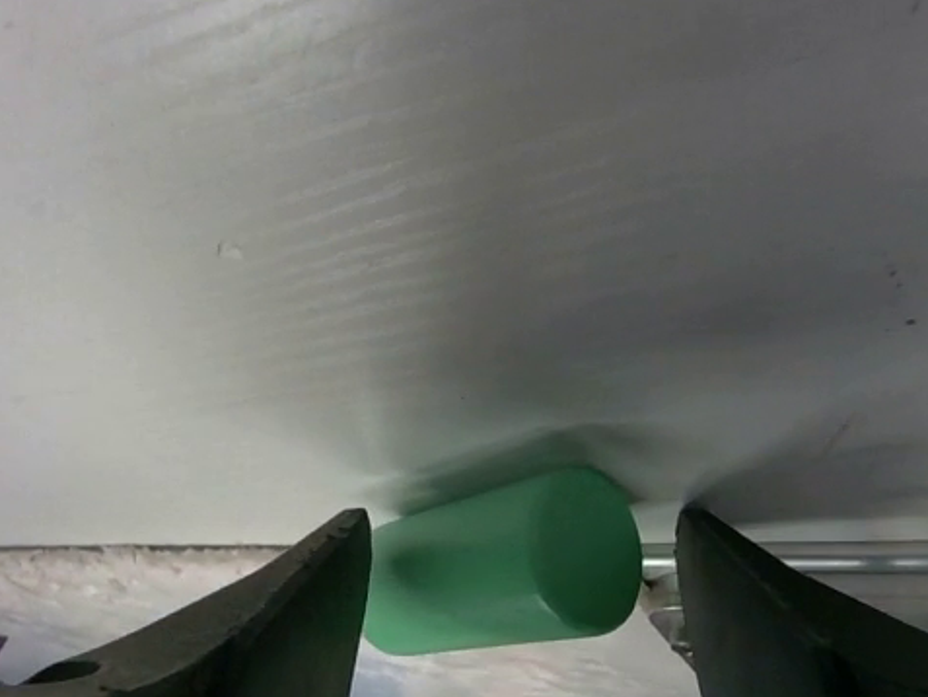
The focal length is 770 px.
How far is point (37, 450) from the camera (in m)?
0.182
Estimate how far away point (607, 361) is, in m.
0.106
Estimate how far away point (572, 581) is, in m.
0.125
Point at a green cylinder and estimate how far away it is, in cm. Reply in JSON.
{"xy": [530, 561], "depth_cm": 12.2}
